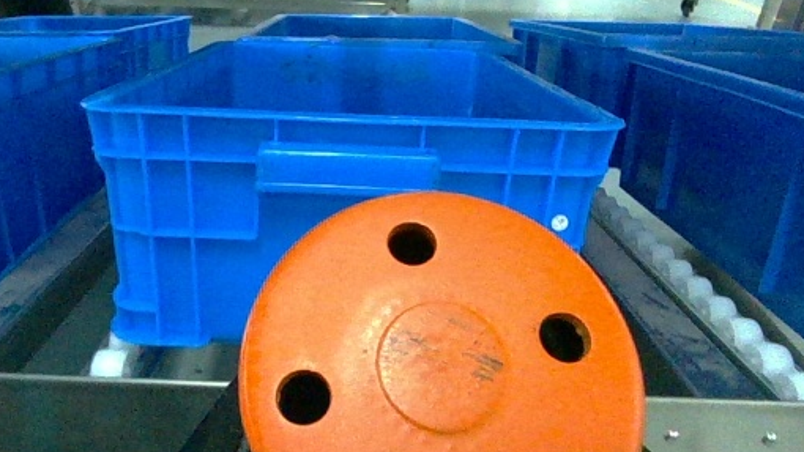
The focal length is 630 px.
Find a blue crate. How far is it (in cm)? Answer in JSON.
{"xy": [229, 151], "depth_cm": 36.0}
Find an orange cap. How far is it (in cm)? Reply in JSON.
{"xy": [442, 385], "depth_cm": 6.5}
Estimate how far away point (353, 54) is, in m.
0.73
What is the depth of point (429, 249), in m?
0.07
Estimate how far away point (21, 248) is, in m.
0.53
